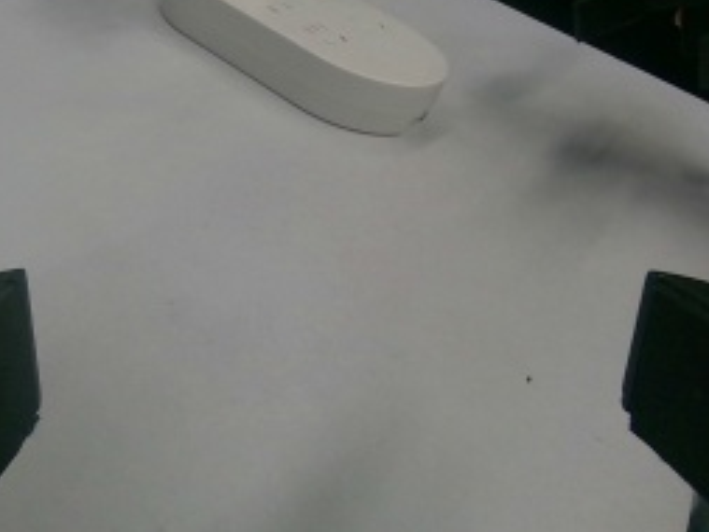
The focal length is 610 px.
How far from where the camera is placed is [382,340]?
0.717 ft

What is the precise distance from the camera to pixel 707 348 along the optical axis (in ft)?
0.266

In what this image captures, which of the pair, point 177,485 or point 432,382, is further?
point 432,382

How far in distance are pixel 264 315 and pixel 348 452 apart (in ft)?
0.177

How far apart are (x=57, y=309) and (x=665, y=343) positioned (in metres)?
0.160

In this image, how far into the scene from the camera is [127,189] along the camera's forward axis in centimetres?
22.5

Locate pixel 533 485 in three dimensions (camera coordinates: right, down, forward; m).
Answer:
(0.055, 0.068, 0.199)

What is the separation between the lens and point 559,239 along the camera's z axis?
308 mm

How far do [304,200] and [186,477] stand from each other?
5.29 inches

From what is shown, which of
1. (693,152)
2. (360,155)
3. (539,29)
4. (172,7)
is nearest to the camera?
(360,155)

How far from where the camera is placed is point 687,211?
0.383 m

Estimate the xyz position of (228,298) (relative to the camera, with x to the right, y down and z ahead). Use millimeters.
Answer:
(-44, 11, 206)

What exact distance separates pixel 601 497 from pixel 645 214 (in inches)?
8.00

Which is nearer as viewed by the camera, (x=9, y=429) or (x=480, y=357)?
(x=9, y=429)

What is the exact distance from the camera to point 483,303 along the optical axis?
25.3 centimetres

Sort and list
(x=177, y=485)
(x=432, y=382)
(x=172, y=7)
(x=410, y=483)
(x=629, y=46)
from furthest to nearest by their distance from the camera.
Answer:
(x=629, y=46), (x=172, y=7), (x=432, y=382), (x=410, y=483), (x=177, y=485)

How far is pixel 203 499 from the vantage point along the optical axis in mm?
155

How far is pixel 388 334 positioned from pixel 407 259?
1.78 inches

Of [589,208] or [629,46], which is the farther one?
[629,46]

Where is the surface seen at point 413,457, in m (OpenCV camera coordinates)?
(0.017, 0.058, 0.189)

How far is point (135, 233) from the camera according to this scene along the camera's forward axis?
0.210 m

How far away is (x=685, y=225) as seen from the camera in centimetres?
36.7

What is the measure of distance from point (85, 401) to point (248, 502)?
5.2 cm
